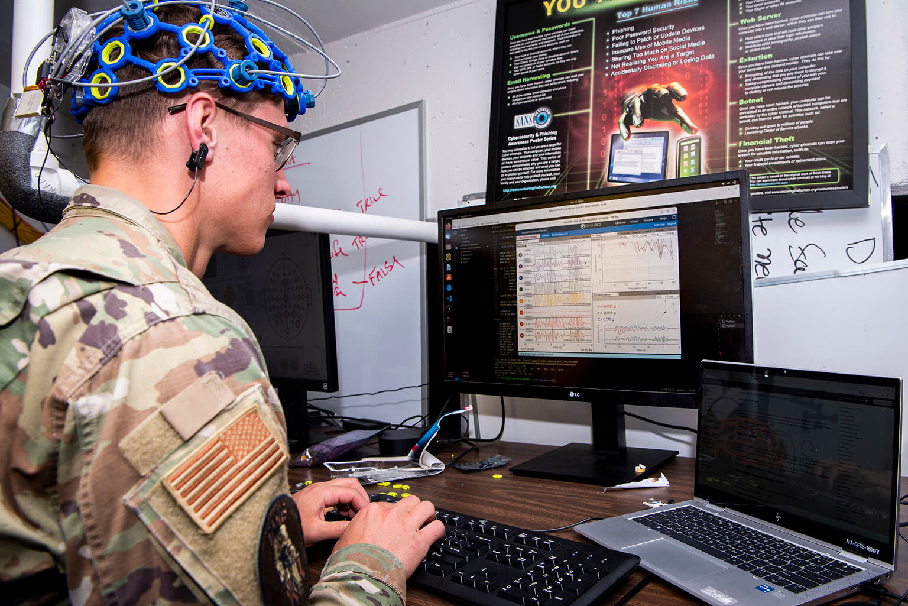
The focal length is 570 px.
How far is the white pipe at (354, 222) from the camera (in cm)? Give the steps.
Edge pixels: (273, 215), (438, 231)
Actual size ≈ 37.4 cm
Size in pixels = sqrt((438 - 273)^2 + (231 - 215)^2) = 166 px
Distance from the camera = focal length * actual size / size in pixels = 570 * 37.4 / 166 = 128.4 cm
